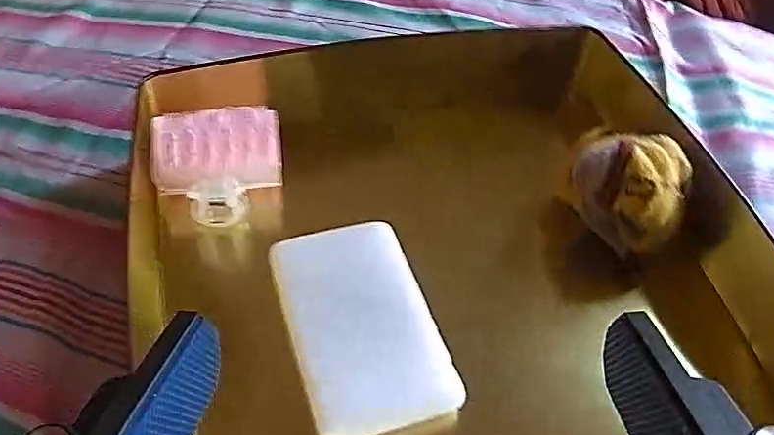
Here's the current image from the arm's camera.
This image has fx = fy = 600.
If the photo were rotated 90 degrees clockwise, which would be further right: the white rectangular block at (363, 330) or the pink hair roller?
=> The pink hair roller
Facing the lens head-on, would the pink hair roller be off to your left or right?
=> Right
Tap the pink hair roller on its side nearest the white rectangular block at (363, 330). Does it scoot left or right as the camera sees it?
=> Left
If a horizontal line swept up the image from its bottom edge, which would it touch first, the white rectangular block at (363, 330) or the pink hair roller?
=> The white rectangular block
